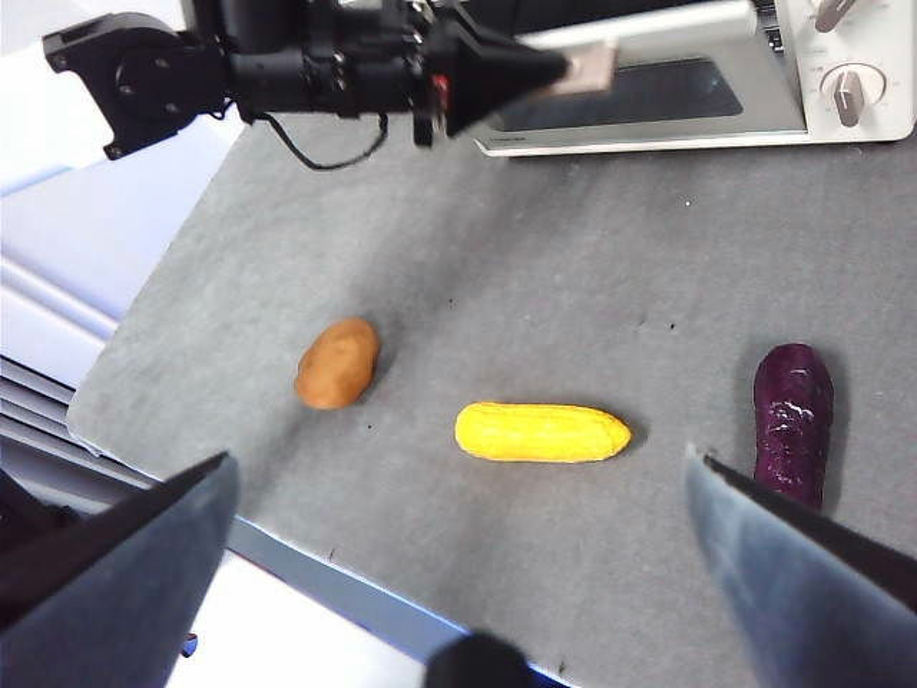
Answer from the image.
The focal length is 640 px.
After the wrist spins the camera 180 degrees about its viewing axis, where does the eggplant appear, left or right? Answer: left
Working right-to-left across the frame, which of the corn and the eggplant gets handled last, the corn or the eggplant? Answer: the corn
